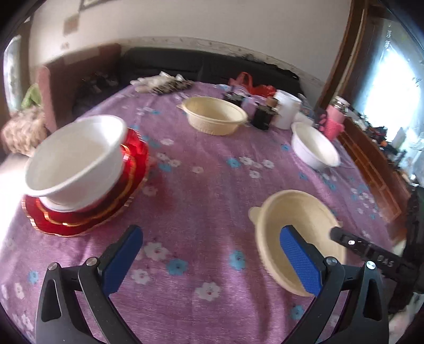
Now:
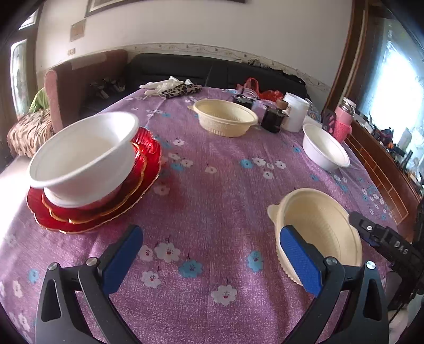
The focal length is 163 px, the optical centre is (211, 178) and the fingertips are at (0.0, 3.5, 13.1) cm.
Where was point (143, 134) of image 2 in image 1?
[131, 135]
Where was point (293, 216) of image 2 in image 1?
[277, 217]
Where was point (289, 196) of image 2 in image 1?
[274, 197]
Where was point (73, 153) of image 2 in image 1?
[66, 156]
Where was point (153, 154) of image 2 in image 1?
[141, 155]
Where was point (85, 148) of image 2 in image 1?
[78, 151]
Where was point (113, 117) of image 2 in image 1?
[103, 121]
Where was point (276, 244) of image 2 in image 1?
[257, 244]
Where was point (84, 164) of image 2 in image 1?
[77, 171]
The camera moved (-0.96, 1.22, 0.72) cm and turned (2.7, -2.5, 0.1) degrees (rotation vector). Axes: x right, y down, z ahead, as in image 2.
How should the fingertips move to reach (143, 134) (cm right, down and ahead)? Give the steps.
In image 1: (131, 135)
Lens distortion: significant, but it mostly cancels in the depth
Without the rotation = (131, 135) rotated by (-2.7, 2.5, -0.1) degrees = (140, 144)
Disparity in y = 144 - 134 = 10 px
Pixels from centre = 144 - 178 = -34 px
Depth = (focal length * move down - pixels from centre * move ahead) / disparity = (163 * 1.22 - (-34) * 0.72) / 10 = (198.86 - (-24.48)) / 10 = 223.34 / 10 = 22.3 cm
Right of the camera ~ -10.3 cm
Down from the camera ~ -6.6 cm
From the fingertips = (right, down, depth) - fingertips = (-10.3, -6.6, 22.3) - (0.0, 3.5, 13.1) = (-10.3, -10.1, 9.2) cm
Between the fingers? no
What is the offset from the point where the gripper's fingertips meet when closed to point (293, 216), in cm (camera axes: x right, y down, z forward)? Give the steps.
In image 1: (277, 217)
Lens distortion: too large to triangulate
Depth ~ 19.4 cm
Right of the camera ~ 10.9 cm
Down from the camera ~ 5.1 cm
From the fingertips = (right, down, depth) - fingertips = (10.9, 5.1, 19.4) - (0.0, 3.5, 13.1) = (10.9, 1.6, 6.3) cm
Between the fingers? no
